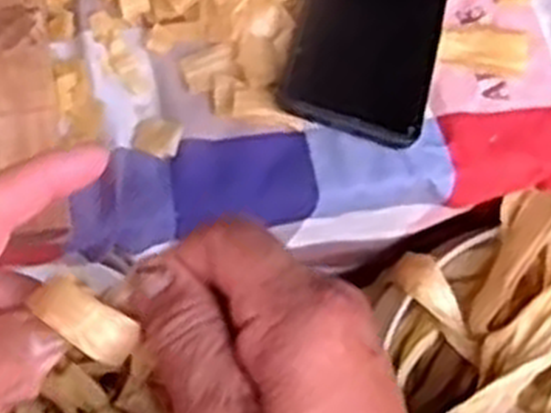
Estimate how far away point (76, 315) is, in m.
0.330
